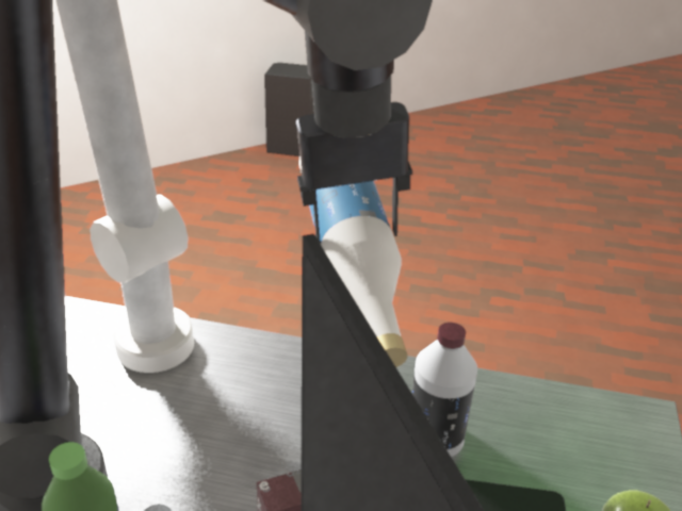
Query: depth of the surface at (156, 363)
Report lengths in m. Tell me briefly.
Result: Maybe 0.977 meters.
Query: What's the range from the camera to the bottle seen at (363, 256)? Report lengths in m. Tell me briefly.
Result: 0.713 meters.
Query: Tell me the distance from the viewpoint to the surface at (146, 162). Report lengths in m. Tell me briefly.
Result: Roughly 0.865 meters from the viewpoint.
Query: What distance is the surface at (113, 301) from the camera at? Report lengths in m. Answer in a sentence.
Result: Its depth is about 2.416 meters.
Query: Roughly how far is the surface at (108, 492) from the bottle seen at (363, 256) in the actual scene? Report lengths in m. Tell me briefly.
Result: About 0.319 meters, straight-line.
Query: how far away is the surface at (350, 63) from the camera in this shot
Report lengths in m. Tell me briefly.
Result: 0.558 meters.
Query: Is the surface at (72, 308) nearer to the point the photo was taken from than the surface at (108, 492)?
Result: Nope
